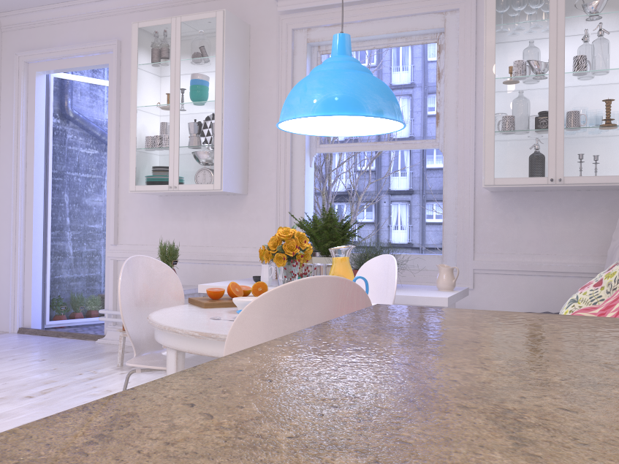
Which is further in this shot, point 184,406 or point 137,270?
point 137,270

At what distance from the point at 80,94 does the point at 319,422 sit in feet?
21.2

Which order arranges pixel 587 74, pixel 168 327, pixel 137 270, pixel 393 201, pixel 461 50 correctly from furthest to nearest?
pixel 393 201, pixel 461 50, pixel 587 74, pixel 137 270, pixel 168 327

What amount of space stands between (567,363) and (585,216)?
3.88m

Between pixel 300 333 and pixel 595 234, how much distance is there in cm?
386

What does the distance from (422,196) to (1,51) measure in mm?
4794

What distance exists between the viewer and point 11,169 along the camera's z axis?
5.89 m

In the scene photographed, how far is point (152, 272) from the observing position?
8.96 feet

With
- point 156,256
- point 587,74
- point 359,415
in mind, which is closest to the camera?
point 359,415

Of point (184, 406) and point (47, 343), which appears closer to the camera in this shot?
point (184, 406)

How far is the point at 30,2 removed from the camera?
559 centimetres

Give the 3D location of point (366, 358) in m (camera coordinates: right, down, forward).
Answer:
(0.05, 0.10, 0.53)

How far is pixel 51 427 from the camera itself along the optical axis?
33cm

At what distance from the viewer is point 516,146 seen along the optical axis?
3.87 meters

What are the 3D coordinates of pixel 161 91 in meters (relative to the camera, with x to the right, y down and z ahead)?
(-1.10, -1.05, 4.81)

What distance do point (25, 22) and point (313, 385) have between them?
20.8 feet

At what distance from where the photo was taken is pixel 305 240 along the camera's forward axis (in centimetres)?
273

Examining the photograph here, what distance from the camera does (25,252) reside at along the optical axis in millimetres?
5881

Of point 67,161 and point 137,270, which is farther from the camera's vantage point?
point 67,161

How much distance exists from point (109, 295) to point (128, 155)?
119cm

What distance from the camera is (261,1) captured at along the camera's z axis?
16.2 ft

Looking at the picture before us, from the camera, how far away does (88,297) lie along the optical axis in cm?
632

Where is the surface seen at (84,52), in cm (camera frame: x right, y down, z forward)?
(-196, -156, 557)
